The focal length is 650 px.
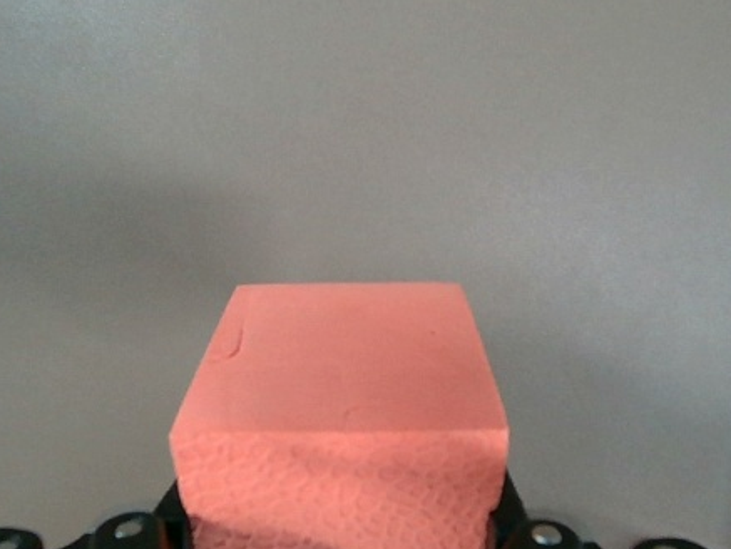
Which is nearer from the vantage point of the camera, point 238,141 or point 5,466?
point 238,141

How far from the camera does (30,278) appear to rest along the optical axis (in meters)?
0.31

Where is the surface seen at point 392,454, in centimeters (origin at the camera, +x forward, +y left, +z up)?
(11.6, -0.5, -3.2)

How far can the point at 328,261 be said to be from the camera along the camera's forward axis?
0.32m

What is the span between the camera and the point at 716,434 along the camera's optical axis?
0.36m

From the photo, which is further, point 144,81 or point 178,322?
point 178,322

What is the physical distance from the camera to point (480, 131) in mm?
315

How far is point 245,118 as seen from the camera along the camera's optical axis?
0.31 m

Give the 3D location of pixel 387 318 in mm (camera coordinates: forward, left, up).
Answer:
(149, -5, -10)

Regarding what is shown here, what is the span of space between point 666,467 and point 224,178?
284 millimetres

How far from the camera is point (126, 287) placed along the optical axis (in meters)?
0.32

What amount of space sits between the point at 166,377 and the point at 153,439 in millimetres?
33

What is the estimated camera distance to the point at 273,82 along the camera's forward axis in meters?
0.30

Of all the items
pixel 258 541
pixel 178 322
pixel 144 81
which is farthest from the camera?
pixel 178 322

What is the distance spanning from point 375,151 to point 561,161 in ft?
0.31

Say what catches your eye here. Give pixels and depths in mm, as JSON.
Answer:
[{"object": "orange block", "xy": [342, 466], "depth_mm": 118}]

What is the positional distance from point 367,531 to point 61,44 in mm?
268

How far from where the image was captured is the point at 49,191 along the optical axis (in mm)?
306
